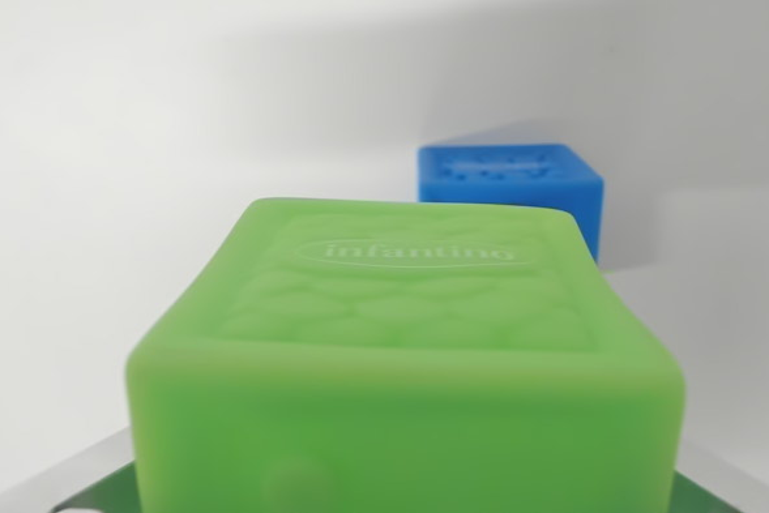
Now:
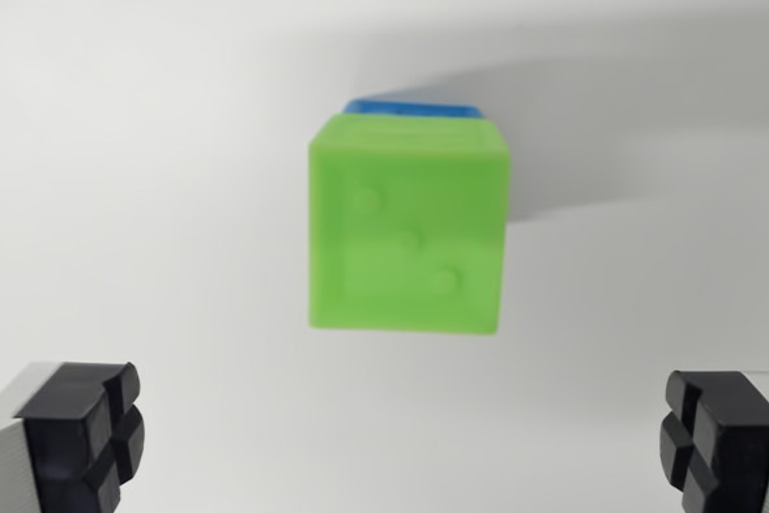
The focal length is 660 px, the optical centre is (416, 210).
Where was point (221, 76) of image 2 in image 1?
[270, 132]
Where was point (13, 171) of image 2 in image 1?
[44, 255]
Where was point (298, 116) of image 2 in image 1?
[359, 171]
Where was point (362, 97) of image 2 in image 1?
[431, 143]
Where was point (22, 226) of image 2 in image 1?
[59, 314]
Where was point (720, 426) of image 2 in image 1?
on the gripper
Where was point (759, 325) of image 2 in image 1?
out of view
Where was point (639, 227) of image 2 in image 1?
[758, 267]
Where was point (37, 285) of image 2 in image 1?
[79, 377]
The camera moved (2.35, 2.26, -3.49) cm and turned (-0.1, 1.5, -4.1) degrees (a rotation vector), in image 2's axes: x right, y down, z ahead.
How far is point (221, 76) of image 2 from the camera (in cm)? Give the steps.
In image 1: (270, 132)
Lens distortion: small
Corrected for the turn = (270, 132) rotated by (0.1, -1.5, 4.1) degrees = (258, 119)
Disparity in y = 119 - 76 = 43 px
Pixels from centre = 119 - 210 = -91 px
Depth = (focal length · move down - pixels from centre · move ahead) / disparity = (660 · 2.26 - (-91) · (-3.49)) / 43 = (1491.6 - 317.59) / 43 = 1174.01 / 43 = 27.3 cm
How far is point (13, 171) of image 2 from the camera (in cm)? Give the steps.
In image 1: (44, 255)
Lens distortion: small
Corrected for the turn = (44, 255) rotated by (0.1, -1.5, 4.1) degrees = (19, 227)
Disparity in y = 227 - 171 = 56 px
Pixels from centre = 227 - 210 = 17 px
Depth = (focal length · move down - pixels from centre · move ahead) / disparity = (660 · 2.26 - 17 · (-3.49)) / 56 = (1491.6 - (-59.33)) / 56 = 1550.93 / 56 = 27.7 cm
